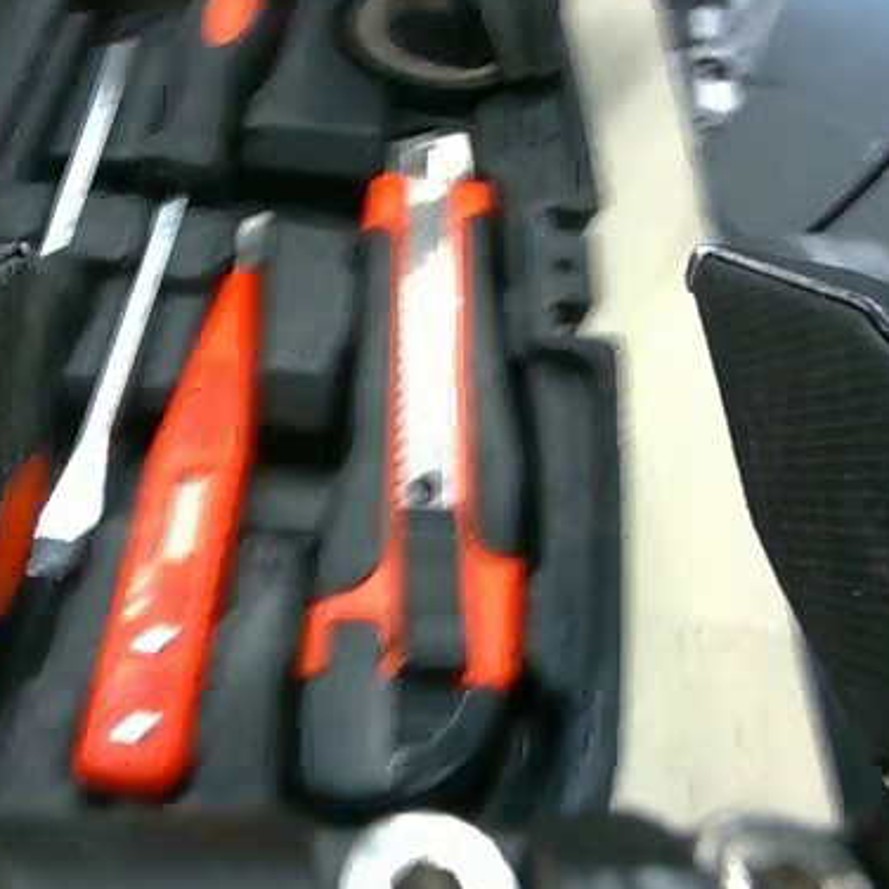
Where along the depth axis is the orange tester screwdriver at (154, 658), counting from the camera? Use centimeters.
Roughly 14.4 cm
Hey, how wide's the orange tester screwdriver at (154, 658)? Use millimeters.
Roughly 19 mm
